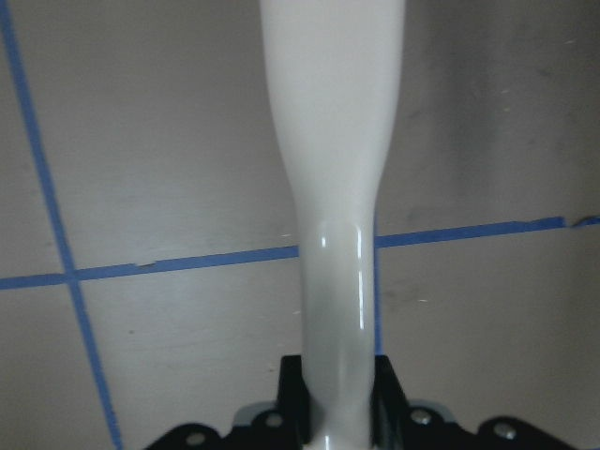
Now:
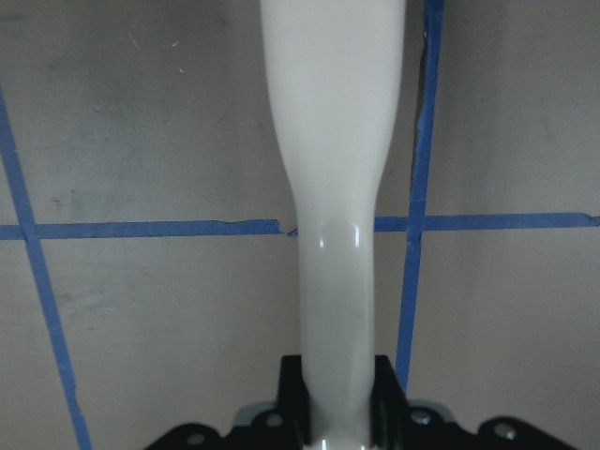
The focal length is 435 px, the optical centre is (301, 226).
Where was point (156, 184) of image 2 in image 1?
[434, 200]
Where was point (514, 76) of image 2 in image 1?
out of view
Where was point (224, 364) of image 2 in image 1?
[469, 344]
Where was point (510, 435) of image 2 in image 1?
on the gripper
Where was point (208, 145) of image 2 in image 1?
[477, 167]
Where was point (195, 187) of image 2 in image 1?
[463, 200]
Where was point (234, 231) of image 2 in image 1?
[490, 232]
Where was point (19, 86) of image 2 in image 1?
hidden
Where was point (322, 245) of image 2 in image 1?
moved
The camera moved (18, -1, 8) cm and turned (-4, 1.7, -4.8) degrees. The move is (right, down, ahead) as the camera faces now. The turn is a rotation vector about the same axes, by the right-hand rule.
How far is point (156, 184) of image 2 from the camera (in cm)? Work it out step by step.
Match in image 1: (434, 200)
Lens distortion: small
With the camera's turn undone = (434, 200) rotated by (4, -1.7, 4.8) degrees = (424, 180)
Parallax in x = 424 - 156 = 268 px
Pixels from centre = 424 - 301 = 123 px
Depth = (focal length * move right - pixels from centre * move ahead) / parallax = (435 * 18 - 123 * 8) / 268 = (7830 - 984) / 268 = 6846 / 268 = 25.5 cm
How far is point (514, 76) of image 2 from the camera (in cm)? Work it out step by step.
Match in image 1: out of view, so can't triangulate
Depth ≈ 23.5 cm
